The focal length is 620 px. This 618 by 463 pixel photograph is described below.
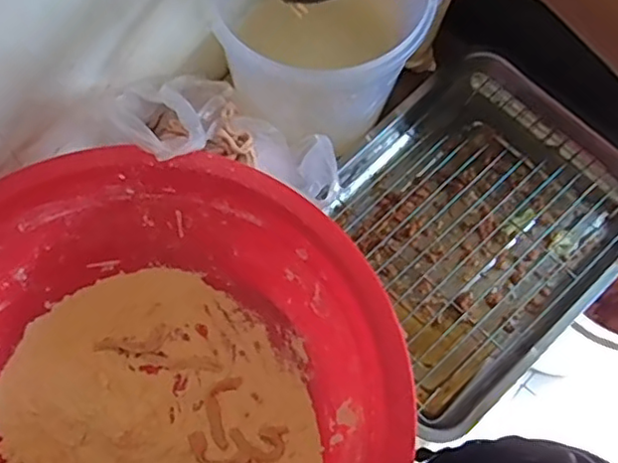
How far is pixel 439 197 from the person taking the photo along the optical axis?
0.727 metres

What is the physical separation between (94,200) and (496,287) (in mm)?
423

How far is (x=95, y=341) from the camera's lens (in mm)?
625

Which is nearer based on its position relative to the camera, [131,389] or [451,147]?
[131,389]

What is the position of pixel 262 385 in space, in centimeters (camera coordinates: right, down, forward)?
(-4.8, 16.1, 62.3)

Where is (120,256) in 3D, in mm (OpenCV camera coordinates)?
(-194, 29, 631)

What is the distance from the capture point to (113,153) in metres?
0.535

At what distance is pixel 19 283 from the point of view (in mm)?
589

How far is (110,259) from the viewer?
0.629 m

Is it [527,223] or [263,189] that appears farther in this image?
[527,223]

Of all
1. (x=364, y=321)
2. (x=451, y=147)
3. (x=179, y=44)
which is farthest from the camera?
(x=451, y=147)

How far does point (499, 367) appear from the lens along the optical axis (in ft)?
2.115

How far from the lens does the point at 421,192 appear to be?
727 millimetres

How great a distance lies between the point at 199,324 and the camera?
64.6cm

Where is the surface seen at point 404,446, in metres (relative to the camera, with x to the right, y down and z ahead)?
(0.073, 0.166, 0.463)

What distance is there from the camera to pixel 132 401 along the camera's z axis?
598 mm

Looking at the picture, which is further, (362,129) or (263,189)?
(362,129)

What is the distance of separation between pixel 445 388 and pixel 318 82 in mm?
325

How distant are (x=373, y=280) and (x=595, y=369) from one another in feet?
3.246

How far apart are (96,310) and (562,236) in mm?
511

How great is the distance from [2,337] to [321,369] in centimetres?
31.8

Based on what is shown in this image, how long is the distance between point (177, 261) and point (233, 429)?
7.26 inches

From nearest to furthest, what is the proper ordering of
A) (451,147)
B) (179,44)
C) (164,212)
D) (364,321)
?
1. (364,321)
2. (164,212)
3. (179,44)
4. (451,147)
